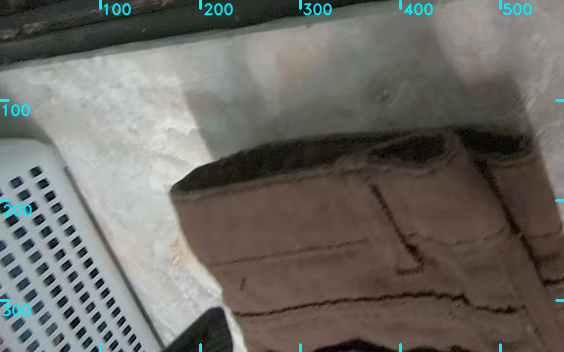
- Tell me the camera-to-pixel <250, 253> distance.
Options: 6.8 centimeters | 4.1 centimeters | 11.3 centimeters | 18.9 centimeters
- 18.9 centimeters
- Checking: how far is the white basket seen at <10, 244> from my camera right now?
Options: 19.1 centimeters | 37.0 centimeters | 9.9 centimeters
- 37.0 centimeters
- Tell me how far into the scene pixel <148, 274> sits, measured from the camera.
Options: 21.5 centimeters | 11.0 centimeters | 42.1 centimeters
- 42.1 centimeters
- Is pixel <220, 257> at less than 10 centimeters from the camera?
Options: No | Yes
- No
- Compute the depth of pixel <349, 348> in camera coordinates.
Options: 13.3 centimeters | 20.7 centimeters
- 20.7 centimeters
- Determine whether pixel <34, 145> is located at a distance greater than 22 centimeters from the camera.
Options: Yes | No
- Yes
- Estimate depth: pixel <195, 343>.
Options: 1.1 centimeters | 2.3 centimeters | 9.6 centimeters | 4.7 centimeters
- 9.6 centimeters
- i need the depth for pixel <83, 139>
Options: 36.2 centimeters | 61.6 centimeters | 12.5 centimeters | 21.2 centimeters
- 36.2 centimeters
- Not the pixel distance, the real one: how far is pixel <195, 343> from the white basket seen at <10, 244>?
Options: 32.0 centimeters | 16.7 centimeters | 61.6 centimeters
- 32.0 centimeters
